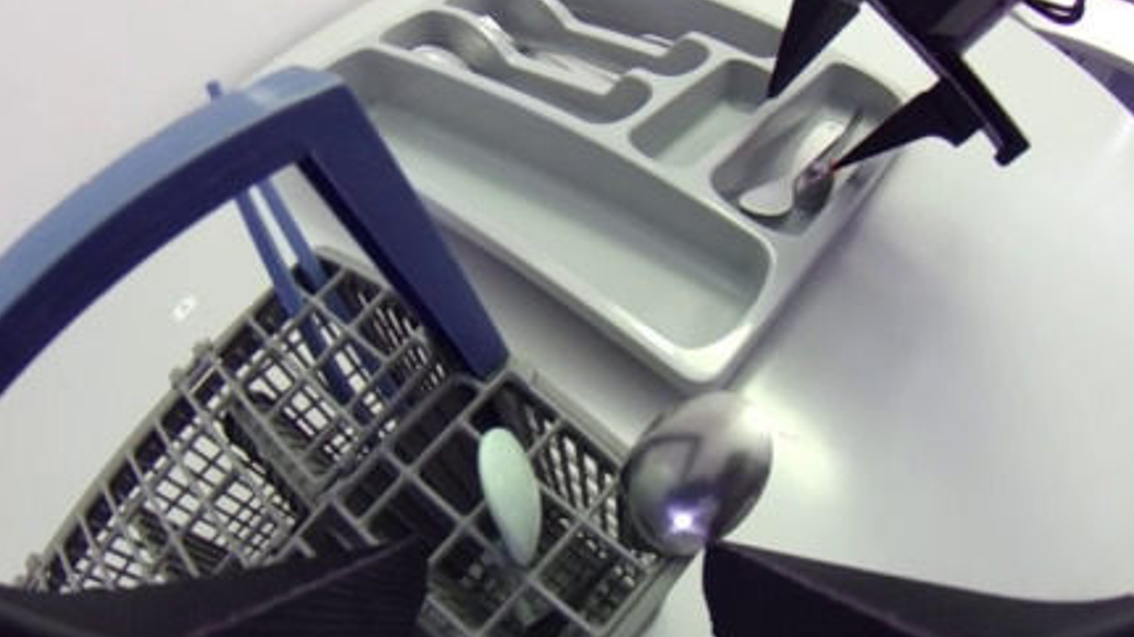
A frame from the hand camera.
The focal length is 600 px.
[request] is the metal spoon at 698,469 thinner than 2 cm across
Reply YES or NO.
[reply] NO.
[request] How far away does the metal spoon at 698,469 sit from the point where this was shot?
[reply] ~10.7 cm.
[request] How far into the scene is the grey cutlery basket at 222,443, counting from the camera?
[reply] ~14.4 cm.
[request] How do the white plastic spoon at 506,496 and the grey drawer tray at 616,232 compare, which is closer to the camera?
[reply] The white plastic spoon.
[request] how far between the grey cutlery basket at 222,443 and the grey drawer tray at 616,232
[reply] ~23.8 cm.
